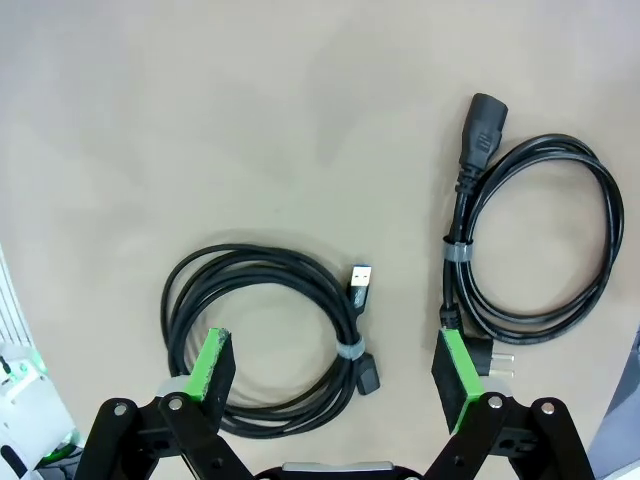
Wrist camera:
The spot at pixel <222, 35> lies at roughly 18.7 centimeters from the camera.
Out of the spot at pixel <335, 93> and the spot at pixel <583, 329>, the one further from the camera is the spot at pixel <583, 329>.
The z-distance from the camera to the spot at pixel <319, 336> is 24.8 centimeters.
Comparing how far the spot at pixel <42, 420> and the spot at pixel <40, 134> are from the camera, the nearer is the spot at pixel <40, 134>.
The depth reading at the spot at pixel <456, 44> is 18.2 centimeters.
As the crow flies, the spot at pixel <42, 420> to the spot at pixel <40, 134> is 50.4 centimeters.
